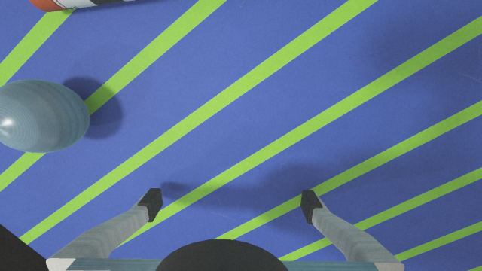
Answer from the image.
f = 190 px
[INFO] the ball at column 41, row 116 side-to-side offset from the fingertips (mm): left: 88
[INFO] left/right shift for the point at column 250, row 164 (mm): right: 13
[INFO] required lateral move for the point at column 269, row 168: right
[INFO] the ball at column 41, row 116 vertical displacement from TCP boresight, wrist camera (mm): up: 62
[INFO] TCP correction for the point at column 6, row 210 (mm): left: 182 and down: 23
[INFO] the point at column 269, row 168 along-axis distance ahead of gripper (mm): 6
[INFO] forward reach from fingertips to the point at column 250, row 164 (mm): 6
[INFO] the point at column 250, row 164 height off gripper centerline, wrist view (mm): up: 22
